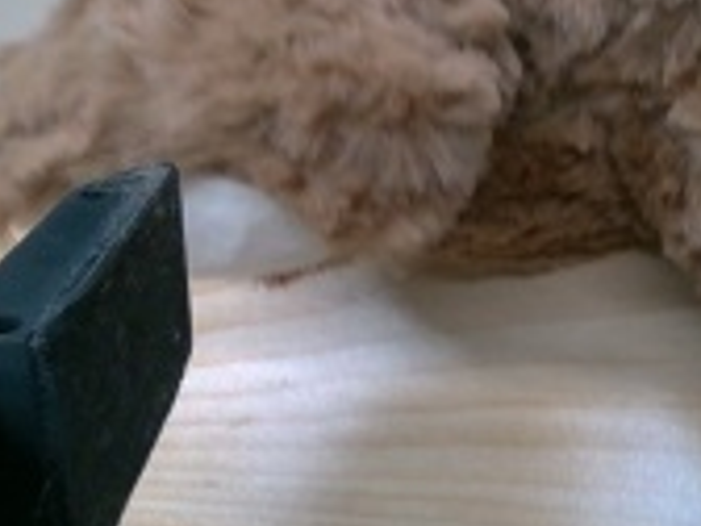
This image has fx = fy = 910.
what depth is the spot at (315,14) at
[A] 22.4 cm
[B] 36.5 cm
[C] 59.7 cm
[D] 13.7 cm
[D]
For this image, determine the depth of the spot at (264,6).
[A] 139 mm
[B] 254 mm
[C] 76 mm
[A]
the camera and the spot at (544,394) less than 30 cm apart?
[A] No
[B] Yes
[B]
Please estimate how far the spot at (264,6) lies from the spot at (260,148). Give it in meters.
0.026 m
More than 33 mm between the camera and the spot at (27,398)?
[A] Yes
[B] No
[A]
